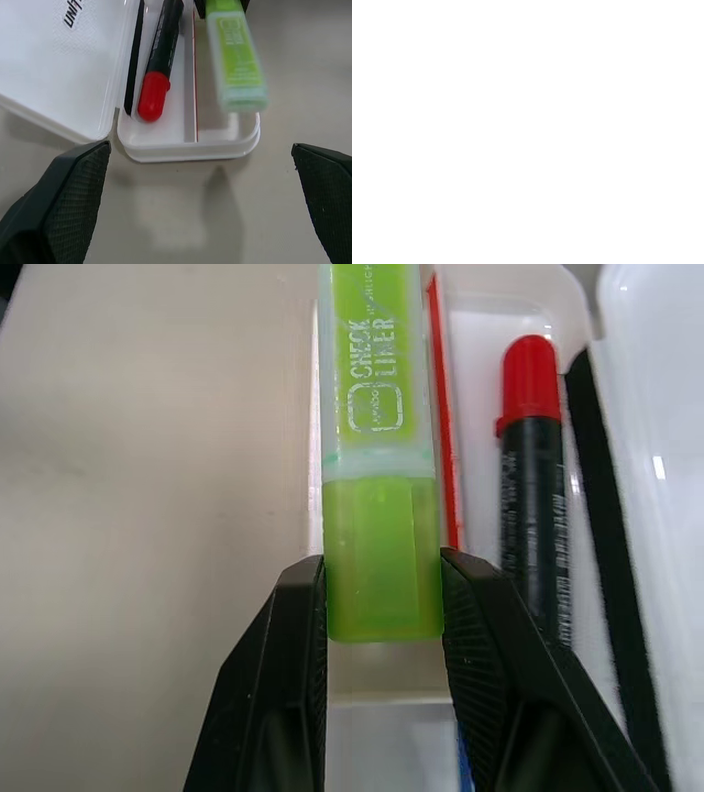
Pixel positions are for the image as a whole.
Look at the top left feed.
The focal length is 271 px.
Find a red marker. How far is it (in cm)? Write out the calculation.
Pixel: (159, 59)
Opposite edges: (150, 55), (173, 61)
Apparent size = sqrt((173 - 150)^2 + (61 - 55)^2) = 24 px
True size: about 1.6 cm
Distance from the camera = focal length * true size / apparent size = 271 * 1.6 / 24 = 18.1 cm
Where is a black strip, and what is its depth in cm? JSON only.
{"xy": [133, 53], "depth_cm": 20.2}
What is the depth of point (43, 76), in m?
0.13
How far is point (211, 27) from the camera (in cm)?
17.4
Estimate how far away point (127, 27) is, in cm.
21.0
